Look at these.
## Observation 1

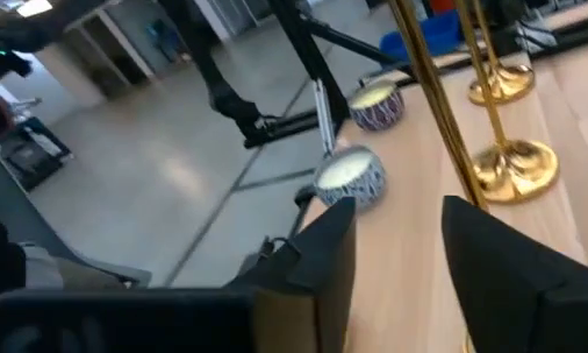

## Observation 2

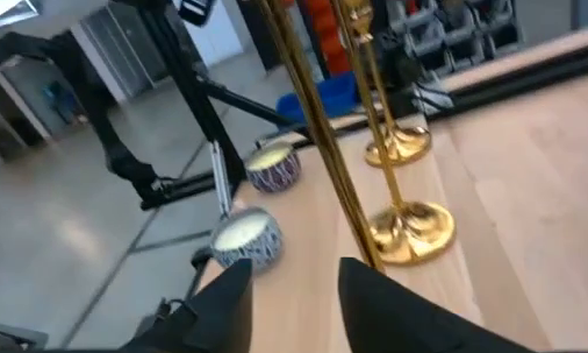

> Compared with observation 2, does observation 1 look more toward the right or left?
Left
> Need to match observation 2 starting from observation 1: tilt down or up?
Up
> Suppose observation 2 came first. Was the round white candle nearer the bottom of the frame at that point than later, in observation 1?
Yes
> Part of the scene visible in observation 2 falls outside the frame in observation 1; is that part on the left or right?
Right
